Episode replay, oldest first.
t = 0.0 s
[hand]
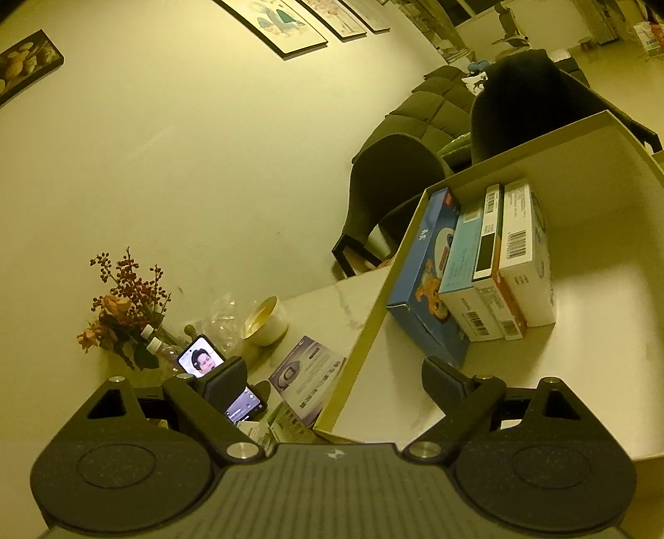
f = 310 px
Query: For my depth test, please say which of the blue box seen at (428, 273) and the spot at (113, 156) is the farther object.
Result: spot at (113, 156)
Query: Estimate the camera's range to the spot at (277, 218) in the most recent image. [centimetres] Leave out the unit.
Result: 103.6
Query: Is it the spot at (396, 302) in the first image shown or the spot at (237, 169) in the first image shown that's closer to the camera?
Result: spot at (396, 302) in the first image shown
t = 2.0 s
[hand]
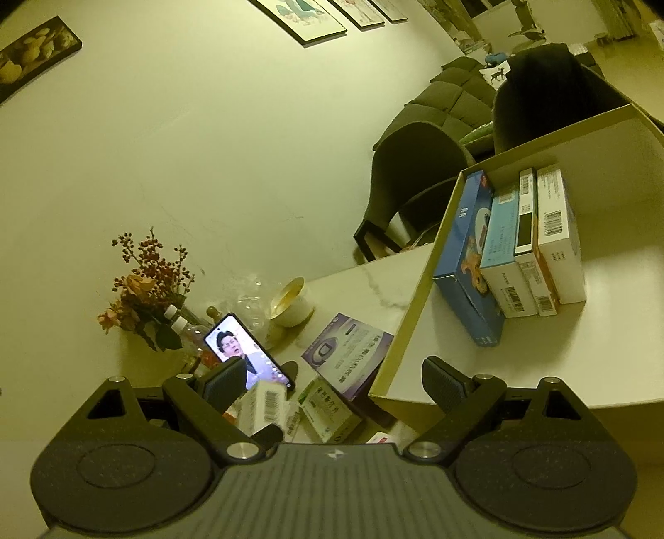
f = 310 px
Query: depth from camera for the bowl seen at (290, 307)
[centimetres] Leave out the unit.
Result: 59.9
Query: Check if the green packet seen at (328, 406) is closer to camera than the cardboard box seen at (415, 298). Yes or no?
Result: no
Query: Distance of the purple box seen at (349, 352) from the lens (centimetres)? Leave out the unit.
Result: 32.6
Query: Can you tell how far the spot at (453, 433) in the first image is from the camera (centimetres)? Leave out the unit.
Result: 6.2
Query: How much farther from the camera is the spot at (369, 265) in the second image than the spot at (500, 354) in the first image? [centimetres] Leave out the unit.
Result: 34.6
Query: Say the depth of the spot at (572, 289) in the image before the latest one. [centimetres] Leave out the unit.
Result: 23.5
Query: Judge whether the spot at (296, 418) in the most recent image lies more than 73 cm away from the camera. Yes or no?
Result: no
